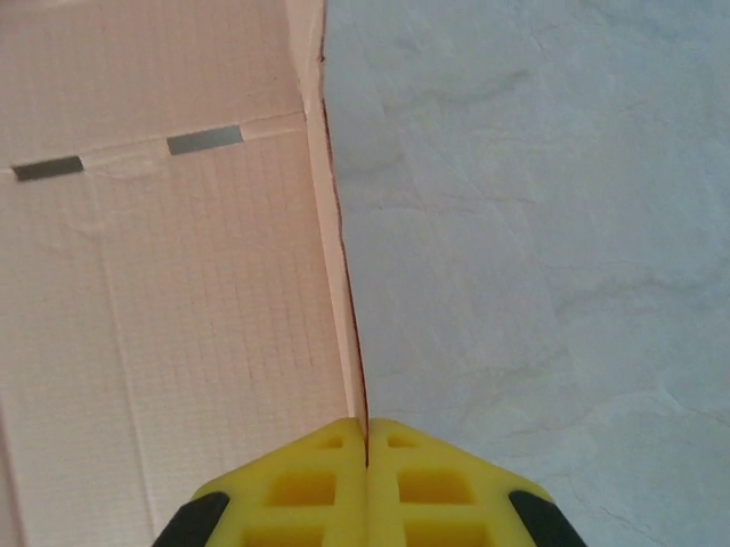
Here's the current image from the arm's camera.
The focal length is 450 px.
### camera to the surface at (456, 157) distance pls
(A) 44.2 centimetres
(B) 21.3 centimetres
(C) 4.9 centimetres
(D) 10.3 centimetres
(B)

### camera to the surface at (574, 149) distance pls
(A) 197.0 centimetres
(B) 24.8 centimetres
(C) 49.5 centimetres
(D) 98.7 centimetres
(B)

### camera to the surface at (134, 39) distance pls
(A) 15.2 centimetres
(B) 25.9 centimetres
(A)

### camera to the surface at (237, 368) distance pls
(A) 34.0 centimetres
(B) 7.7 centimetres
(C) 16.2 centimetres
(C)

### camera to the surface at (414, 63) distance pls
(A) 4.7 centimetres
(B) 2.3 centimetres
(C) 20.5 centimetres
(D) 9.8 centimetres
(C)

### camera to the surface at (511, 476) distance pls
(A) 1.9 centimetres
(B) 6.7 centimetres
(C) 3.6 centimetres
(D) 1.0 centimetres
(B)

